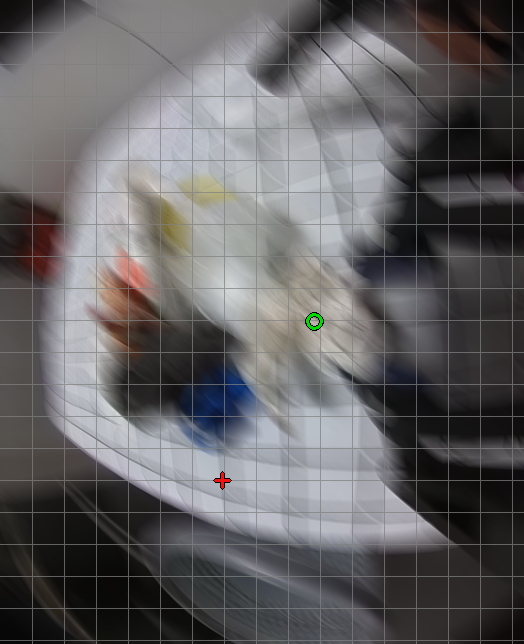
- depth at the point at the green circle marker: 9.5cm
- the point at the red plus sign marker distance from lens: 15.1cm
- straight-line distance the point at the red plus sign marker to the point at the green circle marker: 14.0cm
